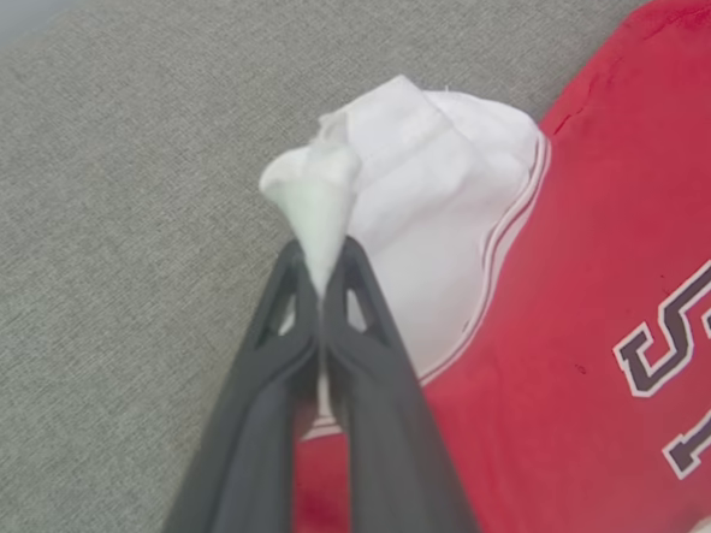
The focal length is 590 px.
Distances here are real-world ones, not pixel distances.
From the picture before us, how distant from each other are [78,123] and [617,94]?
0.27 metres

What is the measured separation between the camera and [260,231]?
0.26 m

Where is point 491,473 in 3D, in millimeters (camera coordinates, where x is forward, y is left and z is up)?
(225, -50, -76)

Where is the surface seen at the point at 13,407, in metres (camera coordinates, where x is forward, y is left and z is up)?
(0.232, 0.132, -0.054)

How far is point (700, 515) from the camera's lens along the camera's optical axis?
0.23 metres

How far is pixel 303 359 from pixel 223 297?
6.87 inches

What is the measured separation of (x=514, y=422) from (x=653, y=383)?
0.06 m

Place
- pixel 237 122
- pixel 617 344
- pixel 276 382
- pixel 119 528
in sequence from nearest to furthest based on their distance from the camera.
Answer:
pixel 276 382 → pixel 119 528 → pixel 617 344 → pixel 237 122

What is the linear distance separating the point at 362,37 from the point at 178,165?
11.6cm

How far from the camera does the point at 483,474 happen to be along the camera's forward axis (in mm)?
224

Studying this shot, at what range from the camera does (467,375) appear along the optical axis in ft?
0.77

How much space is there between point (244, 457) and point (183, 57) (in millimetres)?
278

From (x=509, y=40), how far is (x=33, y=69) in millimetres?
253

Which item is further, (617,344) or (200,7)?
(200,7)

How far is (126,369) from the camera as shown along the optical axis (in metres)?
0.24

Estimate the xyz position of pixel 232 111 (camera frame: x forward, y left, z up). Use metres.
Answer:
(0.282, 0.060, 0.076)

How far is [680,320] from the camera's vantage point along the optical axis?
249 mm

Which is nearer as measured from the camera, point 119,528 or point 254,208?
point 119,528

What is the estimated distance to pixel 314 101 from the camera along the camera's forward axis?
0.930 ft

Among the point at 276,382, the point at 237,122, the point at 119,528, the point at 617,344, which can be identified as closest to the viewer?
the point at 276,382

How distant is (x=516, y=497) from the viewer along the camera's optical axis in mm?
223

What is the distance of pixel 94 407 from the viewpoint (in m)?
0.23

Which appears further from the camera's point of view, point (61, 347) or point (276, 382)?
point (61, 347)
